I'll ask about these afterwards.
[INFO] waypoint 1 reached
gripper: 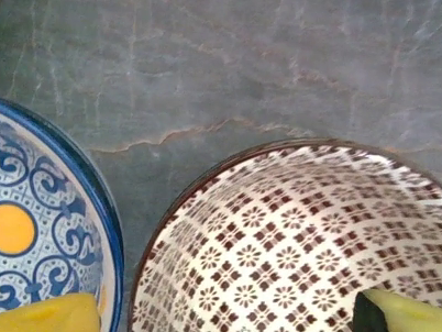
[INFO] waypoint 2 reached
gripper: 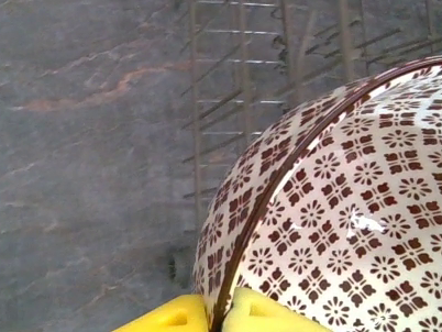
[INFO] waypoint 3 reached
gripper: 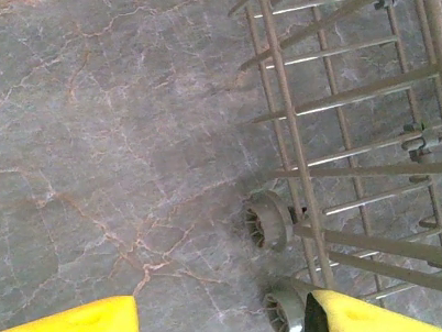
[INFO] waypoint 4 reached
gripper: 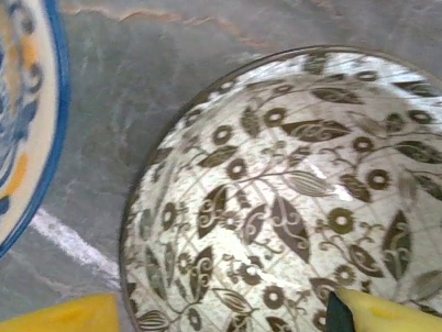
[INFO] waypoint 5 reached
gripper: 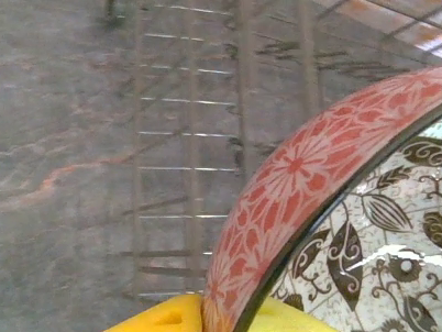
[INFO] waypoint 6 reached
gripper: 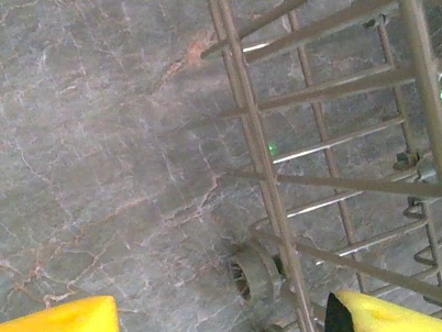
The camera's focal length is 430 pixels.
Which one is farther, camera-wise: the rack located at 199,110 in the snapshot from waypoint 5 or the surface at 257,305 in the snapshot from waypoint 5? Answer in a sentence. Depth comparison of the rack located at 199,110 in the snapshot from waypoint 5 and the surface at 257,305 in the snapshot from waypoint 5: the farther is the rack located at 199,110 in the snapshot from waypoint 5.
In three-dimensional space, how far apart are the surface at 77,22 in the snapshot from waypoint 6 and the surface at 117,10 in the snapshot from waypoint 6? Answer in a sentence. Measured point to point, the surface at 77,22 in the snapshot from waypoint 6 and the surface at 117,10 in the snapshot from waypoint 6 are 22 millimeters apart.
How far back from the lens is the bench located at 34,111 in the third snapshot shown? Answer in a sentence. The camera is separated from the bench located at 34,111 in the third snapshot shown by 224 millimeters.
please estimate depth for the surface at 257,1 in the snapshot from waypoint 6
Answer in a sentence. Looking through the camera, the surface at 257,1 in the snapshot from waypoint 6 is about 257 millimeters away.
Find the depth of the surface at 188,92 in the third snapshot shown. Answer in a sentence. Along the camera's viewing axis, the surface at 188,92 in the third snapshot shown is 257 millimeters out.
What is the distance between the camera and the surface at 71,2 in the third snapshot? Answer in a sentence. By my estimate, the surface at 71,2 in the third snapshot is 234 millimeters from the camera.
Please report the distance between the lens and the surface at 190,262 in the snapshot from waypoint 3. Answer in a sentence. The distance from the camera to the surface at 190,262 in the snapshot from waypoint 3 is 252 millimeters.
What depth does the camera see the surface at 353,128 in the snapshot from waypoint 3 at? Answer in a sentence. The depth of the surface at 353,128 in the snapshot from waypoint 3 is 301 millimeters.
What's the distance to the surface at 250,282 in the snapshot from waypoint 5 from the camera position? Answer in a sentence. The camera depth at the surface at 250,282 in the snapshot from waypoint 5 is 67 millimeters.
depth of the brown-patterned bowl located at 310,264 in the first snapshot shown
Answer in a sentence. The brown-patterned bowl located at 310,264 in the first snapshot shown sits 186 millimeters from the camera.
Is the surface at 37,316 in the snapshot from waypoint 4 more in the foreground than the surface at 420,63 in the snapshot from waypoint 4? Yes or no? yes
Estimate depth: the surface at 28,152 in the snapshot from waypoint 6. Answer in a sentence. The surface at 28,152 in the snapshot from waypoint 6 sits 208 millimeters from the camera.
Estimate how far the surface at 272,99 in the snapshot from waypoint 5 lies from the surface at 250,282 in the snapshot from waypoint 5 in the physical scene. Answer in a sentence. Measured point to point, the surface at 250,282 in the snapshot from waypoint 5 and the surface at 272,99 in the snapshot from waypoint 5 are 425 millimeters apart.
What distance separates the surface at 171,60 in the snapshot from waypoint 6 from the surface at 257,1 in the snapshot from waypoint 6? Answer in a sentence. Measured in 3D, the distance from the surface at 171,60 in the snapshot from waypoint 6 to the surface at 257,1 in the snapshot from waypoint 6 is 67 millimeters.
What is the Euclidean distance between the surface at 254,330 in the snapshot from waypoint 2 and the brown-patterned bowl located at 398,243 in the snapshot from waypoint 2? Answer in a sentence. The distance separating the surface at 254,330 in the snapshot from waypoint 2 and the brown-patterned bowl located at 398,243 in the snapshot from waypoint 2 is roughly 101 millimeters.
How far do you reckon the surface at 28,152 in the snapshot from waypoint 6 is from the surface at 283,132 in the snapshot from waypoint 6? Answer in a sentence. Measured in 3D, the distance from the surface at 28,152 in the snapshot from waypoint 6 to the surface at 283,132 in the snapshot from waypoint 6 is 143 millimeters.
